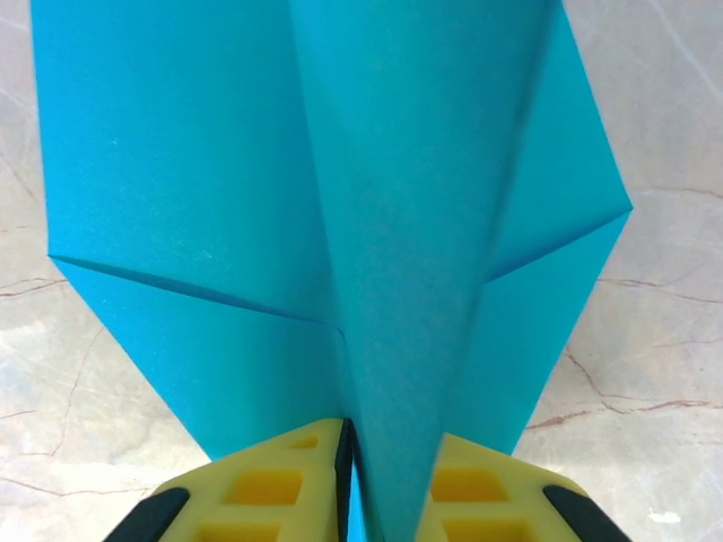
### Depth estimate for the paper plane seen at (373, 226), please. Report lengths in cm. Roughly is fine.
~7 cm.

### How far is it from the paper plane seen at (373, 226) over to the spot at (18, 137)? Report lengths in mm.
~61 mm.

